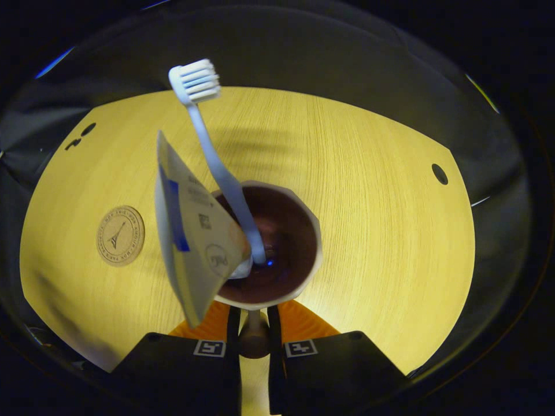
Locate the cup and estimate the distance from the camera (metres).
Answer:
[306, 230], 0.106 metres

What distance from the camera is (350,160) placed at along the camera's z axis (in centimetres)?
25.4

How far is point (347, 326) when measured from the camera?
0.555ft

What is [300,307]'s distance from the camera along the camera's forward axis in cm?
10.5

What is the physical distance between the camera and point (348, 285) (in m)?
0.19

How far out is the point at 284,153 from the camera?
9.65 inches

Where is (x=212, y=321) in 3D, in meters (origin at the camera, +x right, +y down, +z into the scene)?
(-0.034, 0.073, 0.083)

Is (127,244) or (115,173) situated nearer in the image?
(127,244)

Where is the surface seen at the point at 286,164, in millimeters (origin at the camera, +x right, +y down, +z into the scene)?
(13, -64, 238)

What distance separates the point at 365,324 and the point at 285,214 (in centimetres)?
20.0

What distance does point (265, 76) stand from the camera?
26.8 centimetres

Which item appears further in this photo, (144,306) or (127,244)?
(127,244)

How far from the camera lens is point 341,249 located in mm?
204

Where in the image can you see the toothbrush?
(213, 156)

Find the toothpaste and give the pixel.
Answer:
[190,242]

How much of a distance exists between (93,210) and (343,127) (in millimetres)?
442

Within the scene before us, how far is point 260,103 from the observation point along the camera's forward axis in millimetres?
285

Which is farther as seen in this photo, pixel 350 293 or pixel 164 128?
pixel 164 128

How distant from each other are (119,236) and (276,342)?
23.5cm

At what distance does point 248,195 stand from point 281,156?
0.15 meters
